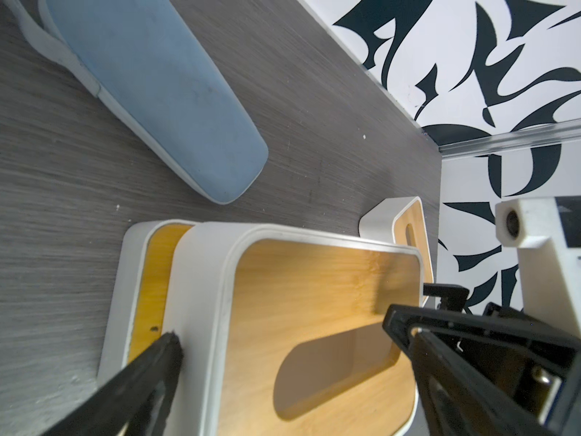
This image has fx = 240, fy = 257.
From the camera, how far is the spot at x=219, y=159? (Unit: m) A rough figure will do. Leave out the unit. 0.20
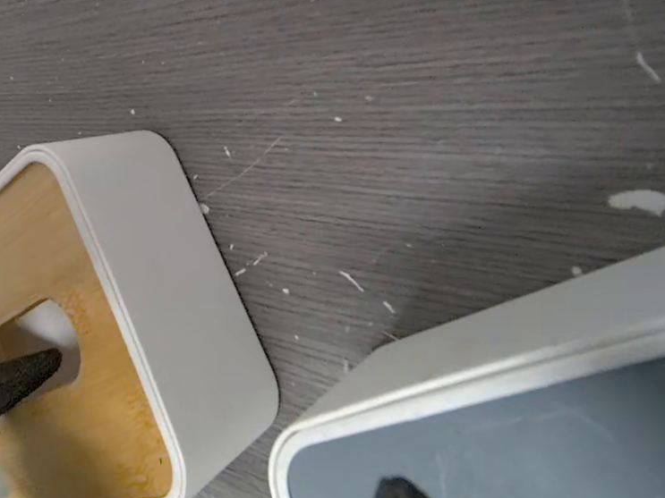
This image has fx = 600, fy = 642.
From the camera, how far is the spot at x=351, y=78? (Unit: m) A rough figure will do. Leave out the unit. 0.20
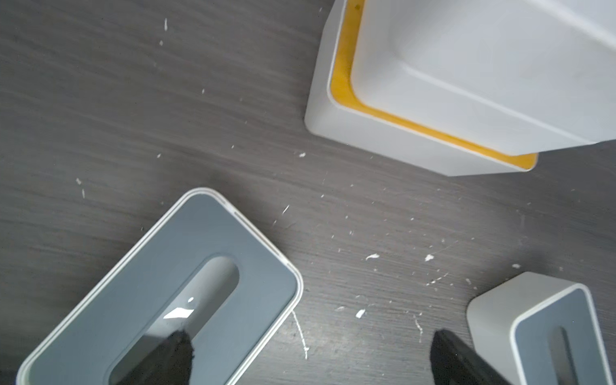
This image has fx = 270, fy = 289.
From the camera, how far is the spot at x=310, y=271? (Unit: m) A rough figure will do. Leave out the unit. 0.29
